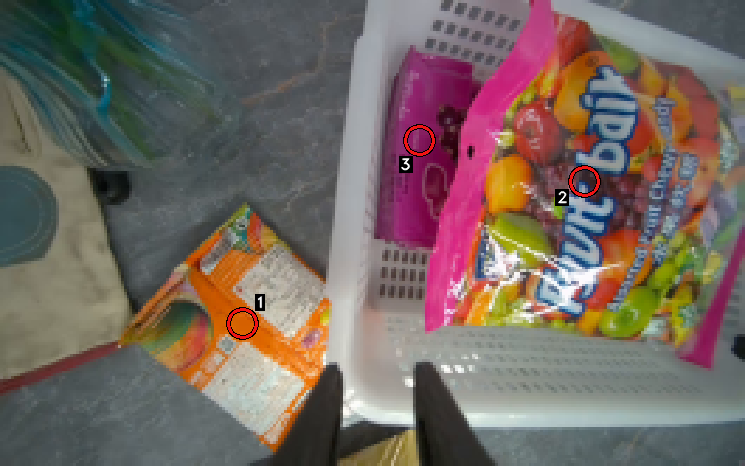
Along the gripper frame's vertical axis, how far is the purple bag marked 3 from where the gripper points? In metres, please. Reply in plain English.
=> On the wrist cam picture, the purple bag marked 3 is away from where the fingers aim, vertically, by 0.056 meters up.
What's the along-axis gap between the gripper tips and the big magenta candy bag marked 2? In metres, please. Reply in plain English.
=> In the pointing direction, the distance still to close between the jaws and the big magenta candy bag marked 2 is 0.093 meters.
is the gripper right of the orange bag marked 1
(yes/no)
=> Yes
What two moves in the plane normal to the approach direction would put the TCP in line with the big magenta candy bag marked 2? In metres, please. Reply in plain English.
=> The alignment correction needed for the big magenta candy bag marked 2 in the gripper's frame is 0.128 meters to the right and 0.040 meters up.
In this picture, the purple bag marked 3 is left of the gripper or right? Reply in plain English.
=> Relative to my fingers, the purple bag marked 3 is on my right.
